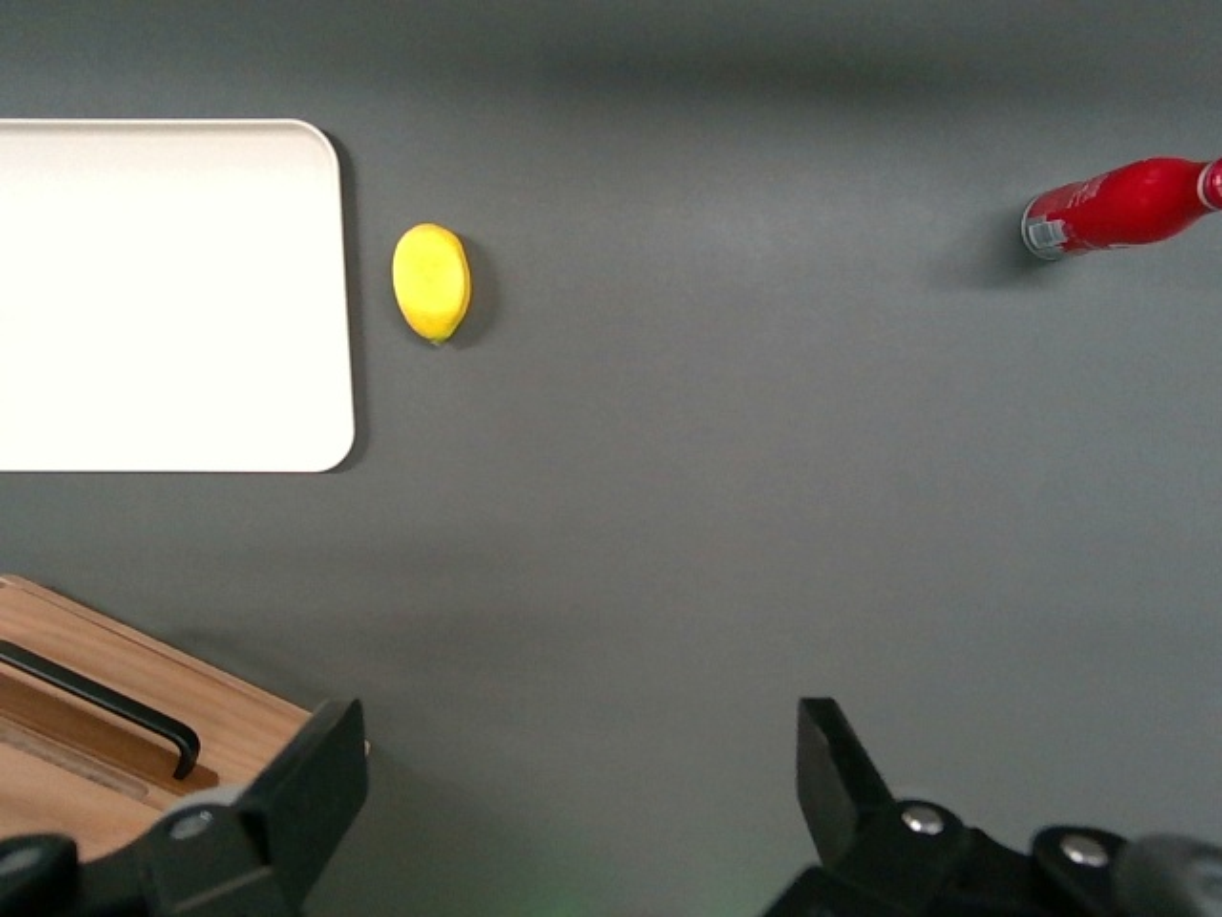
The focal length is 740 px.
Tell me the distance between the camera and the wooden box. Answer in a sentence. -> That's 0.473 m.
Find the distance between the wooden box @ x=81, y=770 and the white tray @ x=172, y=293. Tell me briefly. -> About 0.351 m, straight-line.
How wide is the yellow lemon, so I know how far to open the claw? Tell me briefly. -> Something like 0.056 m.
